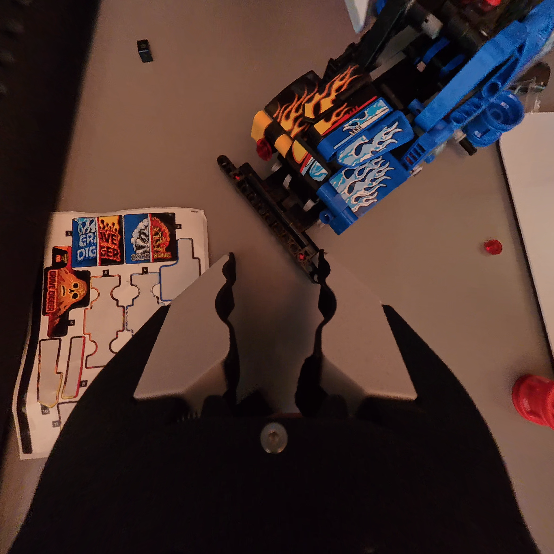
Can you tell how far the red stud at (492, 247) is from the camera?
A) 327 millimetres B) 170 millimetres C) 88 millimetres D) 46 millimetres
B) 170 millimetres

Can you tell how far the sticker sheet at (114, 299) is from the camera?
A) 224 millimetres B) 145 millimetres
B) 145 millimetres

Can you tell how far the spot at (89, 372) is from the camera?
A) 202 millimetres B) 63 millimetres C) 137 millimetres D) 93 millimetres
C) 137 millimetres

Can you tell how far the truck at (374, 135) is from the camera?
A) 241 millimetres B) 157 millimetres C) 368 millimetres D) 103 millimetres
D) 103 millimetres

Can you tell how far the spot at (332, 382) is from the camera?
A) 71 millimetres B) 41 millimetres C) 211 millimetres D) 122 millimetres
A) 71 millimetres

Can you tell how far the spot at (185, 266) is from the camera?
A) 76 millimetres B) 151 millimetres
B) 151 millimetres

